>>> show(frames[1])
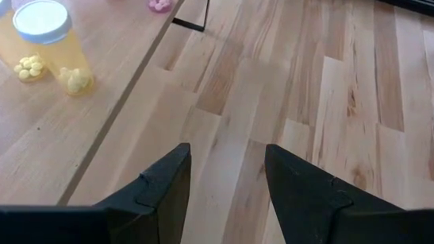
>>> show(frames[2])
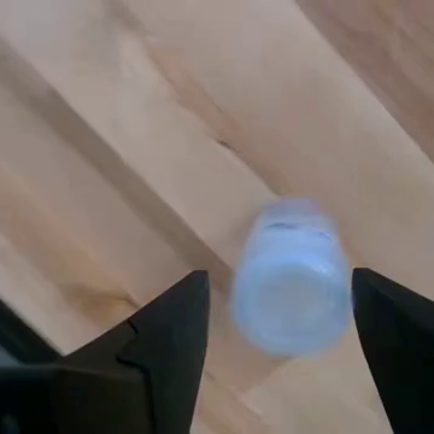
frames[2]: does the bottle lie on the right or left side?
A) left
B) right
B)
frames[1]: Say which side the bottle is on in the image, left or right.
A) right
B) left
B)
